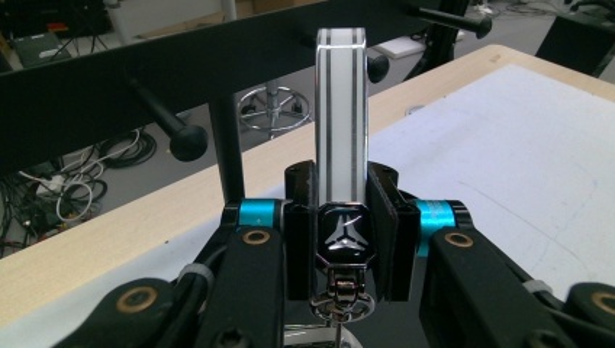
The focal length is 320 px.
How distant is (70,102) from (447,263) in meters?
0.10

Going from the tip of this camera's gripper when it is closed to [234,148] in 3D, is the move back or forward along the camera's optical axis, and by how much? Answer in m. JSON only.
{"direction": "forward", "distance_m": 0.036}

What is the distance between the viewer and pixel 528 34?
8.211 feet

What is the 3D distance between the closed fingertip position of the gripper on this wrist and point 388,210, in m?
0.04

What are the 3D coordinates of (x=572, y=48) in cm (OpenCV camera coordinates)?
(164.5, -78.2, 194.3)

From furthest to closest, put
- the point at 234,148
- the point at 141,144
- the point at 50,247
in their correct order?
the point at 141,144, the point at 50,247, the point at 234,148

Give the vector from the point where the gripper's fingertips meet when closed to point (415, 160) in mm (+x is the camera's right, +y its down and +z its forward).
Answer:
(112, -23, 241)

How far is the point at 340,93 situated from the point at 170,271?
0.22 meters

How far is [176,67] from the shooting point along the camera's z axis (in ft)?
0.32

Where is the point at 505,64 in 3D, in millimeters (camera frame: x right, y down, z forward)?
(366, -203, 578)

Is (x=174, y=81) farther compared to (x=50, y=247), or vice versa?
(x=50, y=247)

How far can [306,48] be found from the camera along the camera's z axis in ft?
0.41

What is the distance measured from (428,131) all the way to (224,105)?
324mm

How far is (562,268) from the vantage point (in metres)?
0.26

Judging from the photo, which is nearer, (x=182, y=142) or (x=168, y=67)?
(x=182, y=142)

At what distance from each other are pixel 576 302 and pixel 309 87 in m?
1.70

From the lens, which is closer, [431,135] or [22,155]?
[22,155]

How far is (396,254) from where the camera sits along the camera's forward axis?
0.08 metres

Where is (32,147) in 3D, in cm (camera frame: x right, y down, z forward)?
(-7.3, -0.7, 8.3)

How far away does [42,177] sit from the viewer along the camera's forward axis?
4.233 feet

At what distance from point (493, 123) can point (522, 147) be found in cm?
4.9

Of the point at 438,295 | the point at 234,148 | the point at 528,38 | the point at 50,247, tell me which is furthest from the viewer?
the point at 528,38

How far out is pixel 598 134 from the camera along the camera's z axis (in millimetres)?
403

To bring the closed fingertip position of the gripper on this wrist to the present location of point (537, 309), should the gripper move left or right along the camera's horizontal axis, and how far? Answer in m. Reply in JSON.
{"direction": "right", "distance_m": 0.027}

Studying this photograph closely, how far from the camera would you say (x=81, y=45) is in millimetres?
1898

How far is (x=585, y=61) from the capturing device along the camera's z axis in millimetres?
1925

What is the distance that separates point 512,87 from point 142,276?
21.59 inches
